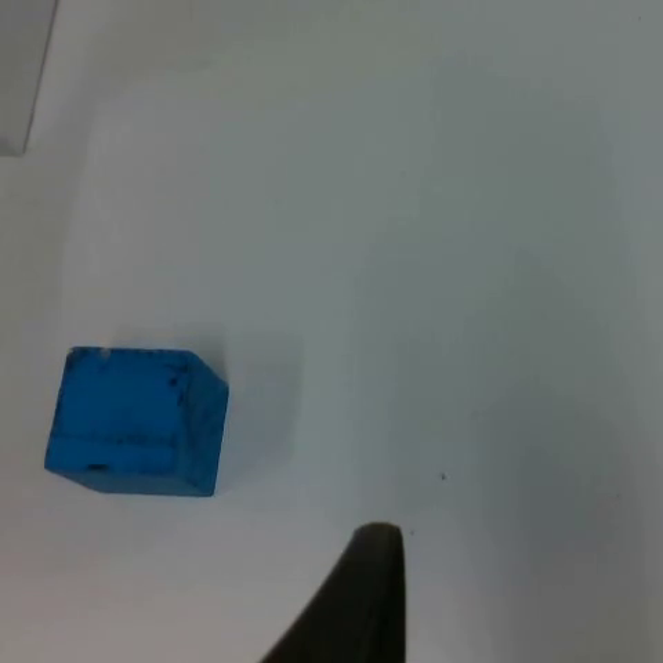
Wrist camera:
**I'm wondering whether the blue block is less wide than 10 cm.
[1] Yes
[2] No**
1

